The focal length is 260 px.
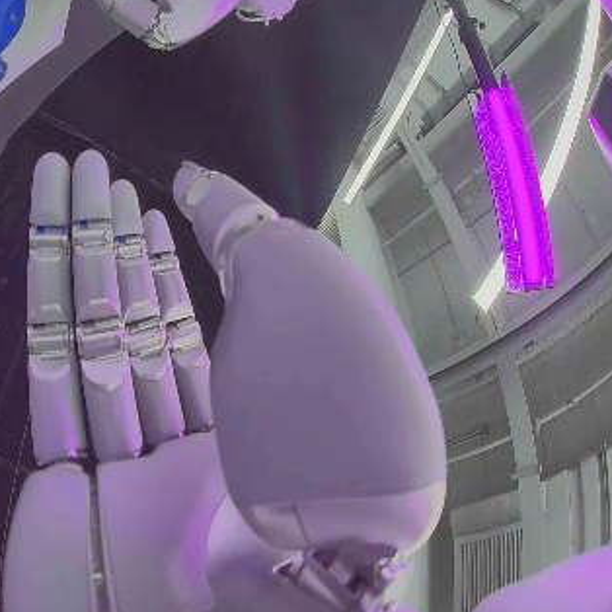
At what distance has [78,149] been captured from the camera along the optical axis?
564mm

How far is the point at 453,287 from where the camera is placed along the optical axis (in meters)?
2.512

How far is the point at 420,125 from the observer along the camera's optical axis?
260.8 centimetres

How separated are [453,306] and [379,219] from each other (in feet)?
4.145

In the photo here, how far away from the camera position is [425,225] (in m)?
2.775

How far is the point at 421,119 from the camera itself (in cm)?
264.0

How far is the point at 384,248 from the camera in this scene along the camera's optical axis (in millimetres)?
3101

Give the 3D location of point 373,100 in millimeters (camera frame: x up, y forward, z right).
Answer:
(682, 995, 326)

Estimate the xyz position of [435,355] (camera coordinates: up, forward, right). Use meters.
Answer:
(-0.411, 2.589, 1.329)

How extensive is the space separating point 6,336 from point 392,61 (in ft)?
5.137

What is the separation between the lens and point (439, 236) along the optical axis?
264.2cm

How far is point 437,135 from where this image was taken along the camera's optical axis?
2.641 m

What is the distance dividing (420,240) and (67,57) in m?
3.093

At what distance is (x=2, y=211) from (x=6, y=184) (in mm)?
76

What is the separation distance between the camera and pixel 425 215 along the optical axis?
2744 millimetres

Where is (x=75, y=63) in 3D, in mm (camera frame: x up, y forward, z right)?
(310, 225, -341)

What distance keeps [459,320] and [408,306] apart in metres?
0.600
